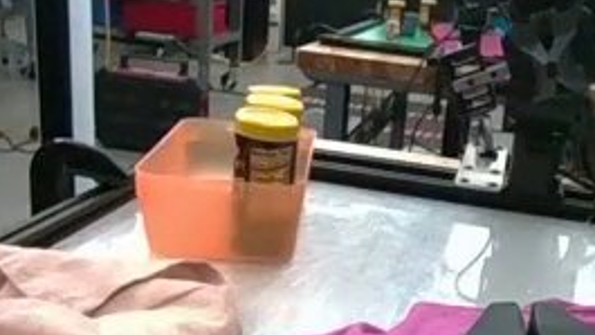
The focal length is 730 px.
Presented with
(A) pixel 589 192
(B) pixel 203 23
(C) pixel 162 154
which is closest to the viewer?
(C) pixel 162 154

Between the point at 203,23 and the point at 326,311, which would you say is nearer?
the point at 326,311

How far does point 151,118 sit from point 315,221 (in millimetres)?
3184

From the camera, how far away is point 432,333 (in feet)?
1.37

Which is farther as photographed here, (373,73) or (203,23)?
(203,23)

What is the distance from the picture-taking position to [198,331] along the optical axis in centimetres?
42.8

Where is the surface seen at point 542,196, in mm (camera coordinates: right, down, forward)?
(252, 29, 722)

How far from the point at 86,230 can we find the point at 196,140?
0.14 metres

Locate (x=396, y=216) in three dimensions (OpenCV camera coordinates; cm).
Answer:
(9.6, 4.8, 69.8)

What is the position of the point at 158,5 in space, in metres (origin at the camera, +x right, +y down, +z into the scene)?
(-0.841, -1.016, 4.989)

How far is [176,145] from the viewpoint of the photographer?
27.59 inches

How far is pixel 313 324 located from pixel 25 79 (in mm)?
4706

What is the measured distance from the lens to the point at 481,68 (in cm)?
59.7

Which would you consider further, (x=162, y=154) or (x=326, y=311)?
(x=162, y=154)

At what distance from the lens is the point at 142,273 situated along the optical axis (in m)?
0.50

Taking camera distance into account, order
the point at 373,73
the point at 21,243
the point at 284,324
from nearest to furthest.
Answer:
1. the point at 284,324
2. the point at 21,243
3. the point at 373,73

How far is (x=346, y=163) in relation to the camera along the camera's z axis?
2.770 ft

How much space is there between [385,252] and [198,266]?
0.17 metres

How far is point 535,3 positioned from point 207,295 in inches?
13.26

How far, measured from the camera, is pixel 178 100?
3.74 m

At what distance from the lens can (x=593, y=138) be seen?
0.80 metres

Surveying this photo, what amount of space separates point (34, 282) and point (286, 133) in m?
0.20

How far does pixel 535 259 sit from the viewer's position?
611mm
